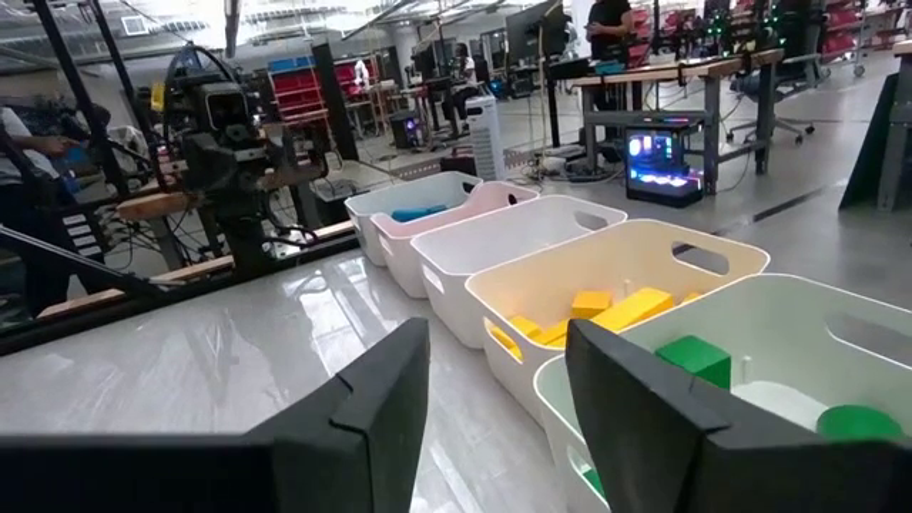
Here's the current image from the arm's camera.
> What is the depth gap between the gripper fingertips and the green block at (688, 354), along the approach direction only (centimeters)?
13.4 cm.
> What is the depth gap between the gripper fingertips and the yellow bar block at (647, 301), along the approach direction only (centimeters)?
23.0 cm.
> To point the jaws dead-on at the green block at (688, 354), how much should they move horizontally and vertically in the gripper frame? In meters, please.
0.127 m right and 0.091 m down.
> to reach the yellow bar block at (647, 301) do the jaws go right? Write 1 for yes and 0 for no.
1
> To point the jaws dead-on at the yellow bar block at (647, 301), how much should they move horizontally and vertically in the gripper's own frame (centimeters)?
14.2 cm right and 10.4 cm down.
